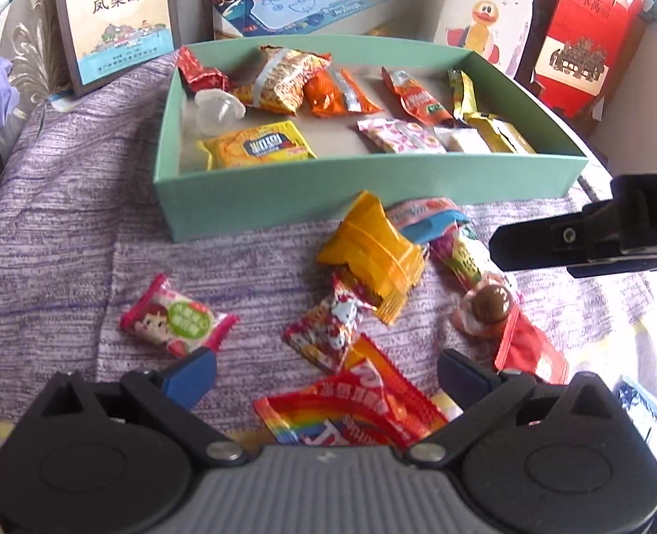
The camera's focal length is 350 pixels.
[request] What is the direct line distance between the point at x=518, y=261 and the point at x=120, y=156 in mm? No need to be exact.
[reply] roughly 304 mm
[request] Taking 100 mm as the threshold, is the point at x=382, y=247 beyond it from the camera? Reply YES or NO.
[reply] YES
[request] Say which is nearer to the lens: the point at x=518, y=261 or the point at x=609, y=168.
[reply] the point at x=518, y=261
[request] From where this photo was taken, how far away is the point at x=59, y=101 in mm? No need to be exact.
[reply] roughly 320 mm
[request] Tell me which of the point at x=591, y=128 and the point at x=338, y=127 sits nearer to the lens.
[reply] the point at x=338, y=127
